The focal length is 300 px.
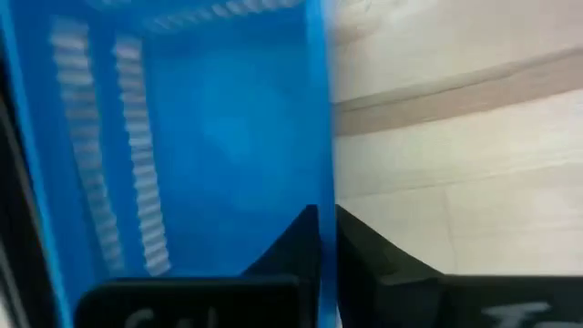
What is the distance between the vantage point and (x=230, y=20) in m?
0.136

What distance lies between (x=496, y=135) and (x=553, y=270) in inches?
2.36

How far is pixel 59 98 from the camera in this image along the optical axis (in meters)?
0.127

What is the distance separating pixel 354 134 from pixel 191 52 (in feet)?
0.291

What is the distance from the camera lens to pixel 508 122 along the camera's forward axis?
11.5 cm

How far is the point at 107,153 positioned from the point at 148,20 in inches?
2.70

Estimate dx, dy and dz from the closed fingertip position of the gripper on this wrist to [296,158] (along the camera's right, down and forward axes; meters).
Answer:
(-0.009, -0.023, 0.030)

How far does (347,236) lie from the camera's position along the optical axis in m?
0.078

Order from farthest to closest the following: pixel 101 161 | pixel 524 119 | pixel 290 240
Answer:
pixel 101 161 → pixel 524 119 → pixel 290 240

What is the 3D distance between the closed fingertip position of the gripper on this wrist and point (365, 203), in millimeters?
35

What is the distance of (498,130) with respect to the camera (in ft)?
0.381

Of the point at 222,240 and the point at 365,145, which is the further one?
the point at 222,240

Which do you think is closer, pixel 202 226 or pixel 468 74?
pixel 468 74

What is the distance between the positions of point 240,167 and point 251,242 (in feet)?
0.131

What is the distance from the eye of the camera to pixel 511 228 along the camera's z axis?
0.121m

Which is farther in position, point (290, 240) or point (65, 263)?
point (65, 263)

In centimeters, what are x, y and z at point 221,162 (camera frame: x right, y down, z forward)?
(-3.7, -0.2, 15.0)

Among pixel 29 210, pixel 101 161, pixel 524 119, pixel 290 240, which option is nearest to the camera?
pixel 290 240

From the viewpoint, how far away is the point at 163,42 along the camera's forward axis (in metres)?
0.147

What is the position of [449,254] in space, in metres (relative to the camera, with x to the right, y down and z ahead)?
(0.069, 0.039, 0.129)

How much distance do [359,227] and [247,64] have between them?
9.4 centimetres

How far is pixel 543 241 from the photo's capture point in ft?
0.387

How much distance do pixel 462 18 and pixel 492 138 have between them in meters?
0.049

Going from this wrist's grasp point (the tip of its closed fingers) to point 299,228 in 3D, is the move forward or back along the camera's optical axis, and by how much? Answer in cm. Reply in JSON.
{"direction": "back", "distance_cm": 2.6}

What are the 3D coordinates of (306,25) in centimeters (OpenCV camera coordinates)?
(0.5, -6.2, 12.8)

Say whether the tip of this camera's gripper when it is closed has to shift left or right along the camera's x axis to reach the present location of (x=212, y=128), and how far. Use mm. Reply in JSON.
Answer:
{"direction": "left", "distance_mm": 51}

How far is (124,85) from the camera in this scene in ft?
0.488
